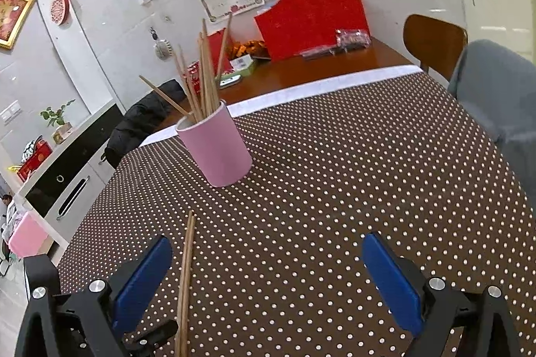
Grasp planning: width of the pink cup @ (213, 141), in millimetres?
77 mm
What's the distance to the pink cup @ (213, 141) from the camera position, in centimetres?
31.9 cm
